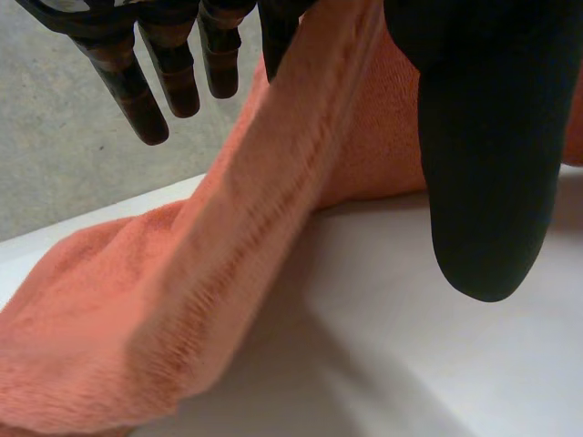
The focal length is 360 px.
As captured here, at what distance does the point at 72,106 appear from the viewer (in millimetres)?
567

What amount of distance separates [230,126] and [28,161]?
33.0 centimetres

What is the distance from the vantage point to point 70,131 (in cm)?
57.3

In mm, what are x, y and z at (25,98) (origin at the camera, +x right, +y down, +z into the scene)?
(-412, -189, 545)

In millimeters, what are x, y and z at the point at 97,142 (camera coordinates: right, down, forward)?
(-322, -131, 589)

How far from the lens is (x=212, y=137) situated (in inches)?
25.39

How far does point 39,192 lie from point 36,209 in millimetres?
29

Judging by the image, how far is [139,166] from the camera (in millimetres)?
617

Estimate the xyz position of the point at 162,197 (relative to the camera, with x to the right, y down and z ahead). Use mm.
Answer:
(-224, -42, 618)

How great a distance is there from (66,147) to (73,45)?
158mm

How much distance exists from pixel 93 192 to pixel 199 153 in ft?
0.621

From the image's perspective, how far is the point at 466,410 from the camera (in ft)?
0.612

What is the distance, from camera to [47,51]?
541 mm

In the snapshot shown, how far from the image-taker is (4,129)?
54.6 centimetres

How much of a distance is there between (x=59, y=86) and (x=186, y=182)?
0.242 m

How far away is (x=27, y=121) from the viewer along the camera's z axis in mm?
553

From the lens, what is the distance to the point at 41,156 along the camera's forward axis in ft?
1.865
